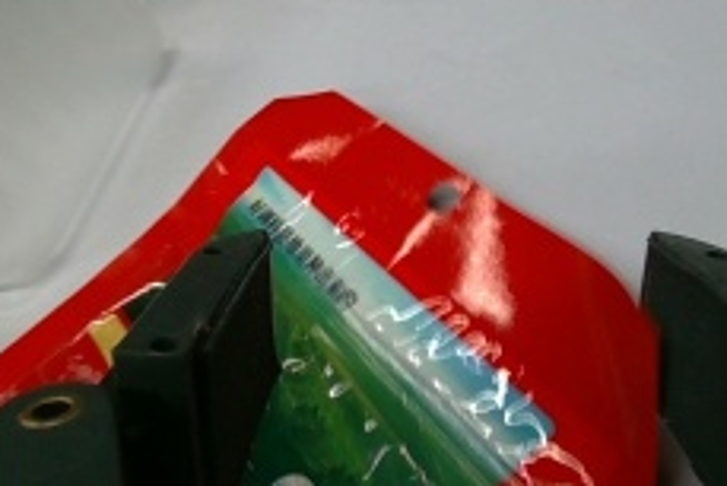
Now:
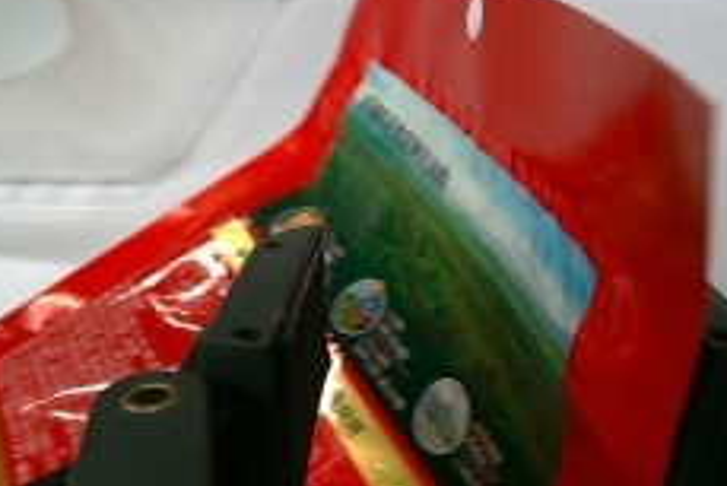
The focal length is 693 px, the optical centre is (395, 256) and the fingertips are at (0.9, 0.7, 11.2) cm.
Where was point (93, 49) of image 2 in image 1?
out of view
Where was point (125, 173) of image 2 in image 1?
[13, 277]
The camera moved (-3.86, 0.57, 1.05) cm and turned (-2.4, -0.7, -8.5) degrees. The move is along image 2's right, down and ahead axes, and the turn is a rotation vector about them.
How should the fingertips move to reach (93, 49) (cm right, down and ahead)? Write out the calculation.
Match in image 1: out of view, so can't triangulate
Depth by eye ≈ 18.7 cm
Right of the camera = (x − centre x) × depth ÷ focal length = (93 − 395) × 18.7 ÷ 693 = -8.1 cm
Down from the camera = (y − centre y) × depth ÷ focal length = (49 − 256) × 18.7 ÷ 693 = -5.6 cm
Offset = (right, down, depth) − fingertips = (-8.1, -5.6, 18.7) − (0.9, 0.7, 11.2) = (-9.0, -6.3, 7.5) cm
Between the fingers? no
